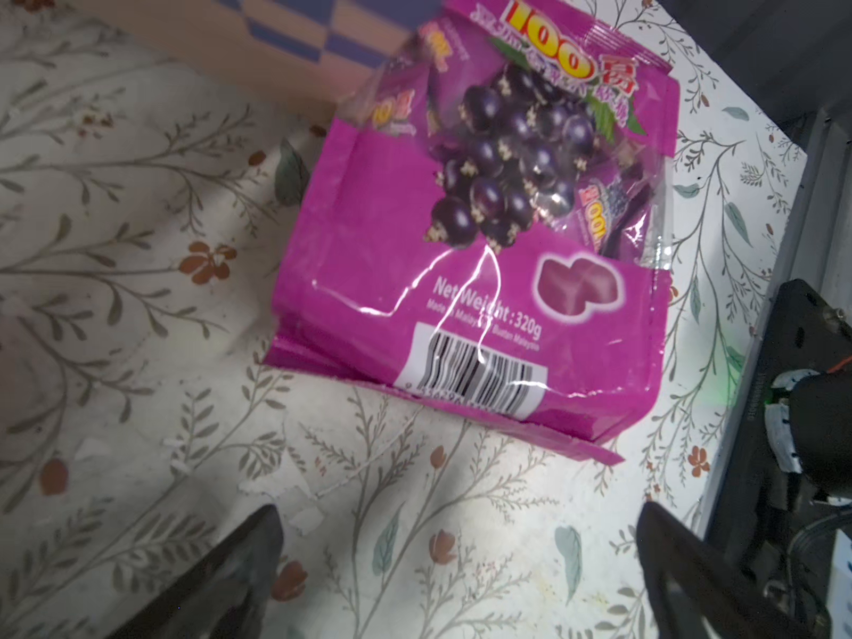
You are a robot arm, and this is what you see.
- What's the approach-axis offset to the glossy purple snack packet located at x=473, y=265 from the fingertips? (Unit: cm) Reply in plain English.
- Along the tool axis, the glossy purple snack packet located at x=473, y=265 sits beyond the tool tip by 4.1 cm.
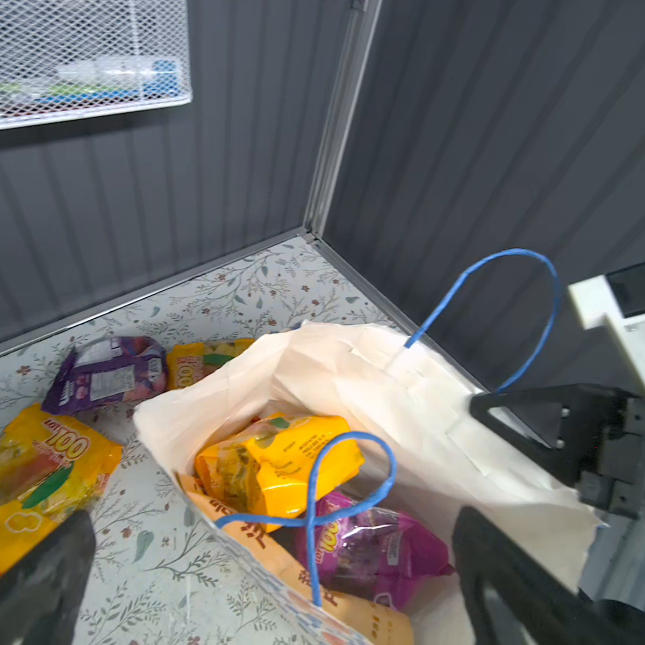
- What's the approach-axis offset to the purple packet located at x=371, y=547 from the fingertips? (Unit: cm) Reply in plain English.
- Along the tool axis, the purple packet located at x=371, y=547 sits beyond the tool tip by 18.4 cm.
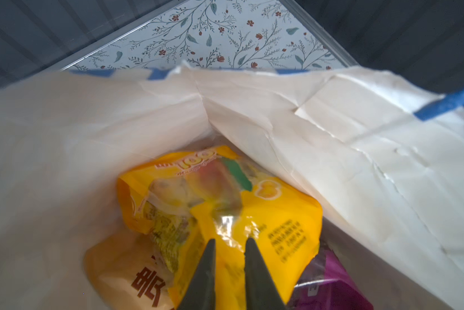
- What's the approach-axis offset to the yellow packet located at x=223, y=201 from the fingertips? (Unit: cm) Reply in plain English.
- Along the tool axis, the yellow packet located at x=223, y=201 sits beyond the tool tip by 4.1 cm.
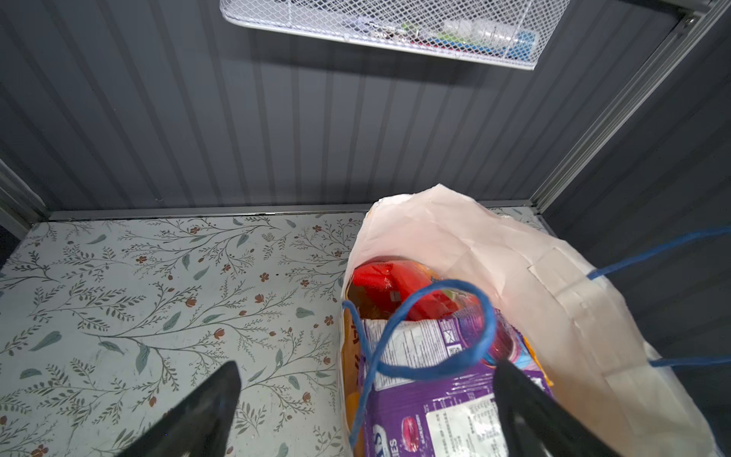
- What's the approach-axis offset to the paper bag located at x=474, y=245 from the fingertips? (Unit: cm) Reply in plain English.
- Along the tool axis, the paper bag located at x=474, y=245 sits beyond the tool tip by 19.2 cm.
